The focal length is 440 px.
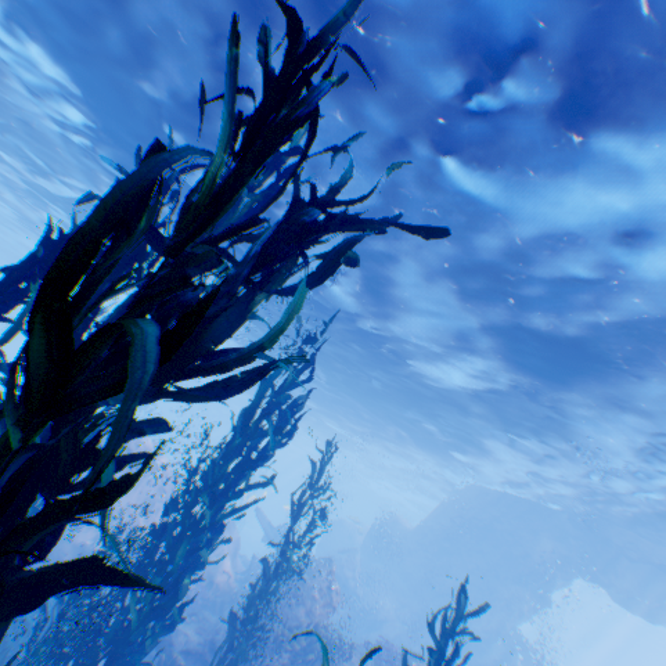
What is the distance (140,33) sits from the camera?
32.8 ft

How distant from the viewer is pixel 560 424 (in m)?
15.8

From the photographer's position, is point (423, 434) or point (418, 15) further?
point (423, 434)

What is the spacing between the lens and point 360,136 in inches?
118

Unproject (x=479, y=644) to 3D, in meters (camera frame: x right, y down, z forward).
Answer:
(8.84, 18.70, 24.90)

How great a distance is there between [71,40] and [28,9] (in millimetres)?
1023

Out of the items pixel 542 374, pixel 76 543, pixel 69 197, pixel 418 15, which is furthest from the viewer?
pixel 69 197

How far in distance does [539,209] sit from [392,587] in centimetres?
2859

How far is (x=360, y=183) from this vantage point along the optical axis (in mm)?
10368

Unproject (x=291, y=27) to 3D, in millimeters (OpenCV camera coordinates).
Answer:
(-143, -1101, 1693)

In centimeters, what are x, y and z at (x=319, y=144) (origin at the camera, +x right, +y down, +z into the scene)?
(-26, -408, 1001)

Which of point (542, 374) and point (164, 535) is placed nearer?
point (164, 535)

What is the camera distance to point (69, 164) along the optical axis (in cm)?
1784

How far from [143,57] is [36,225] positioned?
2240cm

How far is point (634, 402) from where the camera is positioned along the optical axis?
1212 cm

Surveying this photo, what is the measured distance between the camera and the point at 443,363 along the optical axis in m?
16.3

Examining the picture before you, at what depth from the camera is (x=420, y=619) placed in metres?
26.9

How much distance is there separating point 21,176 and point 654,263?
25314mm

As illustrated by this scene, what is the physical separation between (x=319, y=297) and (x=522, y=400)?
332 inches

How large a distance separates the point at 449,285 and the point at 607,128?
18.9 feet

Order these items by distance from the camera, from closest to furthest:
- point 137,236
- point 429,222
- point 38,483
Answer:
point 137,236
point 38,483
point 429,222

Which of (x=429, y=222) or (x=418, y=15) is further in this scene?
(x=429, y=222)

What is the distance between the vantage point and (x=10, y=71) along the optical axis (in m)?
14.1
